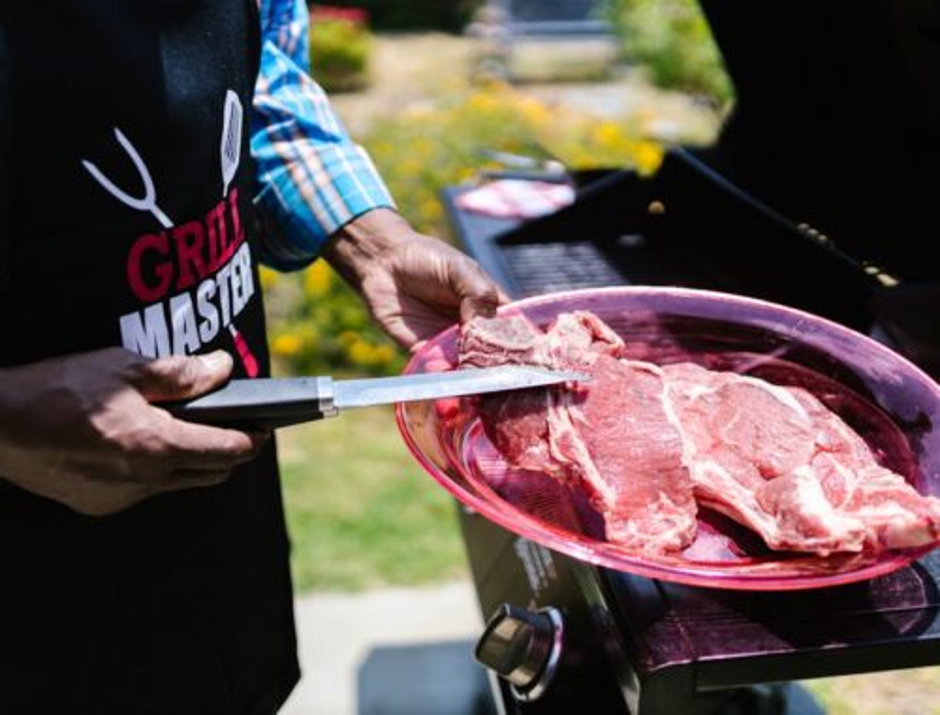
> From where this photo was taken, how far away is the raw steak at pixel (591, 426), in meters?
1.018 m
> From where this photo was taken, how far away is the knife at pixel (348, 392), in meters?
0.975 m
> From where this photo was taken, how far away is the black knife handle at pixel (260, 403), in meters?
0.971 m
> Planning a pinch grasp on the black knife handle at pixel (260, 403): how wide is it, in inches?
1.3 in
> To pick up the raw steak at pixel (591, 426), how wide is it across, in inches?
4.3 in
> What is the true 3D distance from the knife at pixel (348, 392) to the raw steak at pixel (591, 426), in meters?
0.176 m
